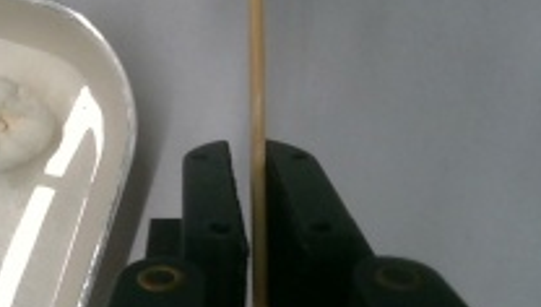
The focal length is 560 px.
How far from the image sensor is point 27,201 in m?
0.128

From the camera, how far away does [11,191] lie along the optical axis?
0.417ft

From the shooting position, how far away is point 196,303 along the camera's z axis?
6.4 centimetres

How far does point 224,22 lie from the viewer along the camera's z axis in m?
0.142

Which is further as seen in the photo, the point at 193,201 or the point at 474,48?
the point at 474,48

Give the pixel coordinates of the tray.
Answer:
(113, 105)

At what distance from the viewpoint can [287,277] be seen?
7.9cm

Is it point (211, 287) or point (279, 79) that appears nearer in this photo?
point (211, 287)

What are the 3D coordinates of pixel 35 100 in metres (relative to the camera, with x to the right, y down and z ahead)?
(-0.054, -0.012, 0.122)

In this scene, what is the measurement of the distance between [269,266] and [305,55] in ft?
0.235

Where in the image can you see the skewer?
[258, 105]

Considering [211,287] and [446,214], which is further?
[446,214]

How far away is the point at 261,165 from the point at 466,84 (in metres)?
0.076

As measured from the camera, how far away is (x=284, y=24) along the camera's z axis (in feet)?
0.473

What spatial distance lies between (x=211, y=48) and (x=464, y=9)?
0.213ft

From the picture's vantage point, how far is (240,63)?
0.141m

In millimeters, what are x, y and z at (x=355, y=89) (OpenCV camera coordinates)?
(20, -16, 145)

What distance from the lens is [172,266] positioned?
7.1 centimetres

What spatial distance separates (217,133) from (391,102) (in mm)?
44
